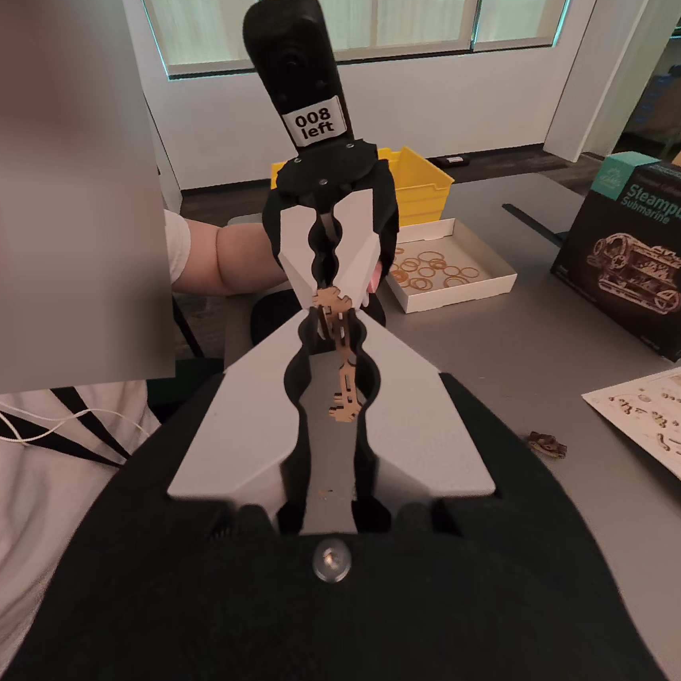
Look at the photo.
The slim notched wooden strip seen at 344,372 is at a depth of 5.8 inches.
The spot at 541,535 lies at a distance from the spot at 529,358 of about 15.3 inches.
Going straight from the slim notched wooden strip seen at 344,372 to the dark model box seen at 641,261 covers 17.1 inches.
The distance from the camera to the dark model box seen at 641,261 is 15.0 inches.
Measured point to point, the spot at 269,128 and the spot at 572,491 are 112.3 inches apart.
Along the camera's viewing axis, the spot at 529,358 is 15.6 inches out.
